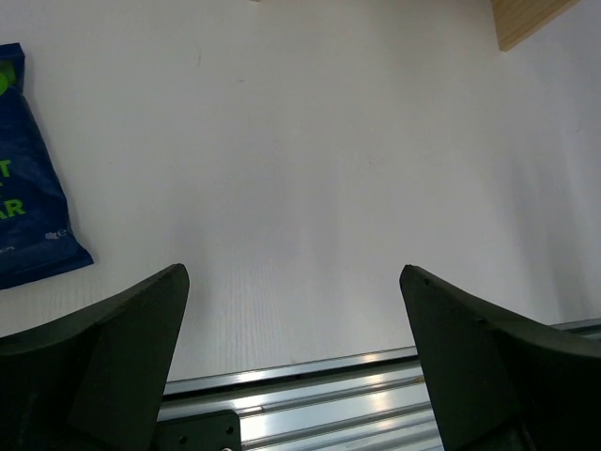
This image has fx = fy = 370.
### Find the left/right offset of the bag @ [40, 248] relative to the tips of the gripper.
Left by 202 mm.

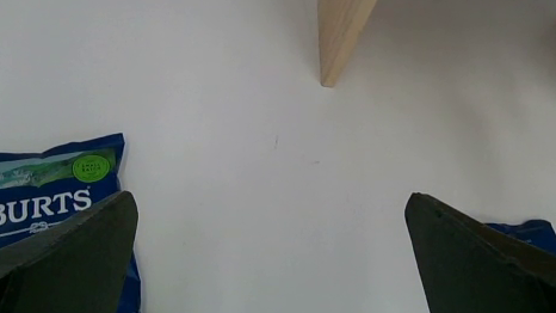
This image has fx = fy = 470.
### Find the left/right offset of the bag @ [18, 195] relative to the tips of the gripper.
Left by 211 mm.

